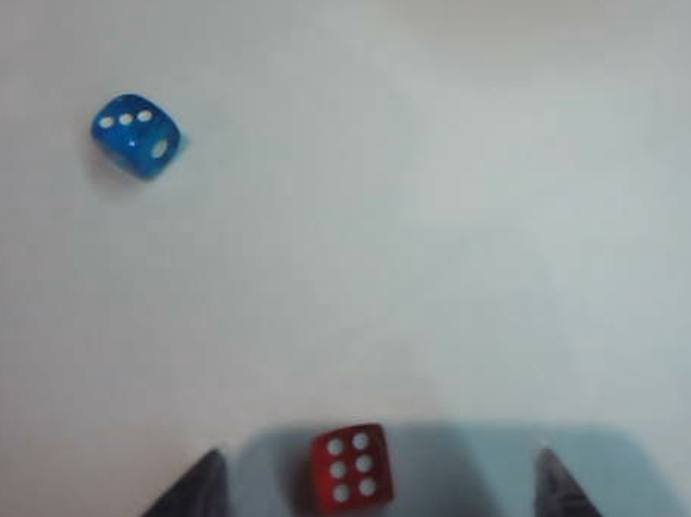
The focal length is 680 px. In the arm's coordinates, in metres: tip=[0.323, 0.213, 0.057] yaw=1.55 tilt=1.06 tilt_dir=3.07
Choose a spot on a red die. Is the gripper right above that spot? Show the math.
Red die: at (349, 469)
Where the gripper would land: (378, 460)
Offset right in the image ≈ -0.004 m
Offset up in the image ≈ -0.001 m
Image right, in the arm's axes = (cos(yaw), sin(yaw)) = (cos(1.55), sin(1.55)) = (0.021, 1.000)
Image up, in the arm's axes = (-sin(yaw), cos(yaw)) = (-1.000, 0.021)
Move = offset right × image right + offset up × image up = -0.004 × (0.021, 1.000) + (-0.001) × (-1.000, 0.021) = (0.001, -0.004) m
New position = tip + move = (0.323, 0.213) + (0.001, -0.004) = (0.324, 0.209) m
Length of the move = √(0.001² + (-0.004)²) = 0.004 m
Lined up (within 0.02 m)? 0.004 < 0.02, so yes
